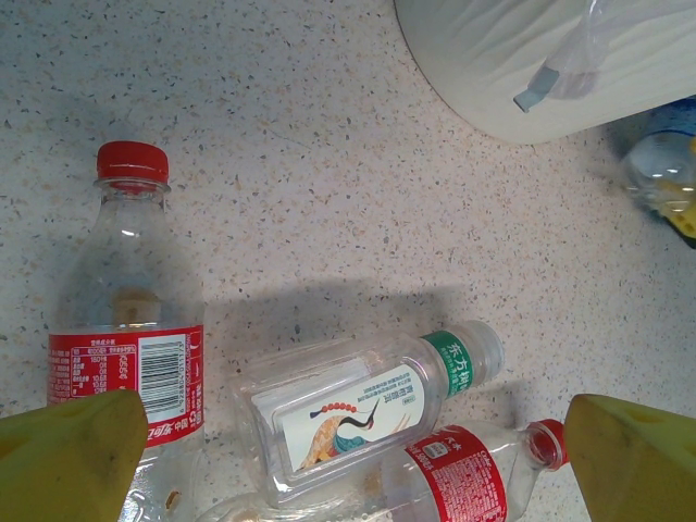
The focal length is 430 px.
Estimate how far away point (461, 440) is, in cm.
24.8
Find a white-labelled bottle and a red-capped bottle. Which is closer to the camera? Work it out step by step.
White-labelled bottle: pixel (320, 408), depth ≈ 19.6 cm
Red-capped bottle: pixel (126, 323), depth ≈ 16.6 cm
Compare the depths: 16.6 < 19.6
Answer: red-capped bottle
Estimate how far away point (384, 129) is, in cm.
29.5
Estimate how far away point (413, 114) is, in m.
0.307
